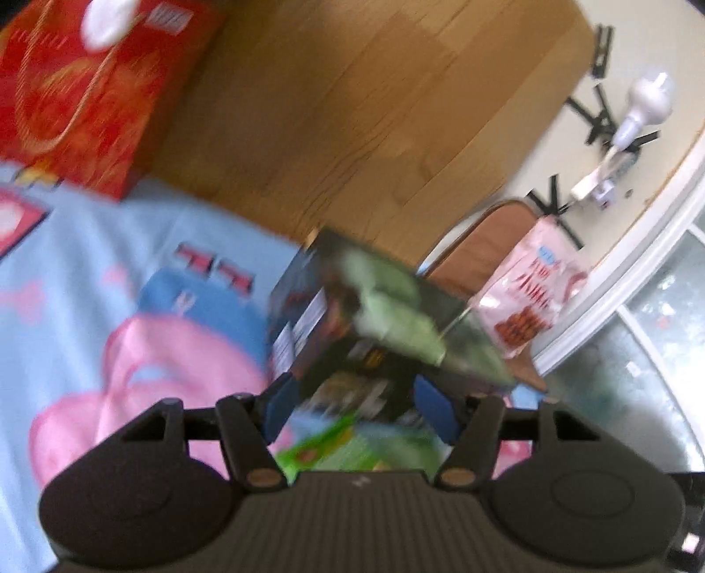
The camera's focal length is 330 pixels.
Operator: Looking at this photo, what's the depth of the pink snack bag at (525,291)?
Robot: The estimated depth of the pink snack bag at (525,291) from the camera is 18.1 in.
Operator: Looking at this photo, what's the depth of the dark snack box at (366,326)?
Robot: The estimated depth of the dark snack box at (366,326) from the camera is 7.4 in.
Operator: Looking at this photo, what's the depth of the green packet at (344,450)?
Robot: The estimated depth of the green packet at (344,450) from the camera is 8.0 in.
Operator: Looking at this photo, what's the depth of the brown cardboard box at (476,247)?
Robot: The estimated depth of the brown cardboard box at (476,247) from the camera is 19.8 in.
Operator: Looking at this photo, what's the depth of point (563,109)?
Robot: The estimated depth of point (563,109) from the camera is 14.2 in.
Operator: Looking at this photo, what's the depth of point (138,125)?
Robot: The estimated depth of point (138,125) from the camera is 7.6 in.
